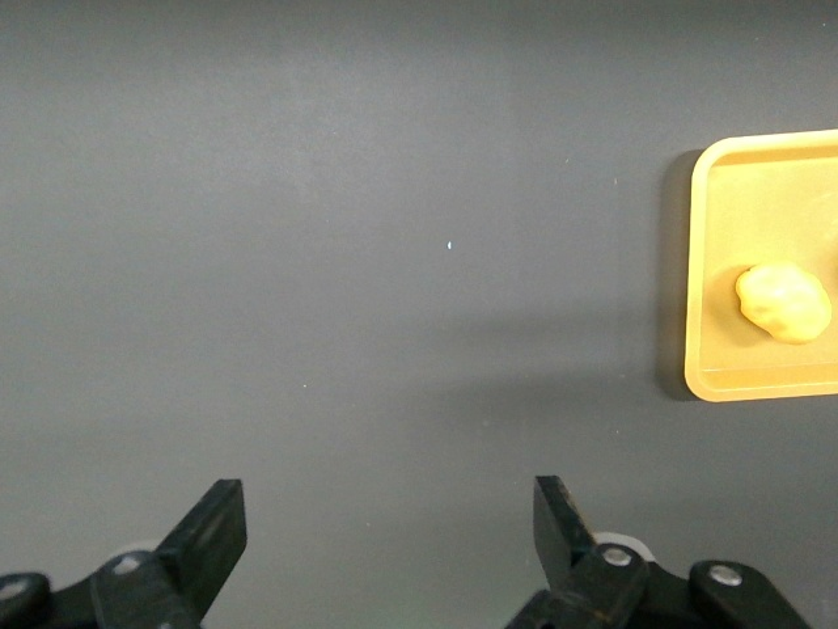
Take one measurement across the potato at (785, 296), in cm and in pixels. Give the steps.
True size ≈ 6.5 cm
Endpoints: (763, 329), (804, 270)
Apparent size = √((804 − 763)² + (329 − 270)²) = 72 px
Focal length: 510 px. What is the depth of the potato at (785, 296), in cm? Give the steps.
Depth = focal length × true size / apparent size = 510 × 6.5 / 72 = 46.0 cm
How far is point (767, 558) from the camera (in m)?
0.599
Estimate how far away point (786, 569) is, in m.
0.602
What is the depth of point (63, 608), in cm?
10.0
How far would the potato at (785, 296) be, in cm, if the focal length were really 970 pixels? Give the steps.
Depth = focal length × true size / apparent size = 970 × 6.5 / 72 = 87.6 cm
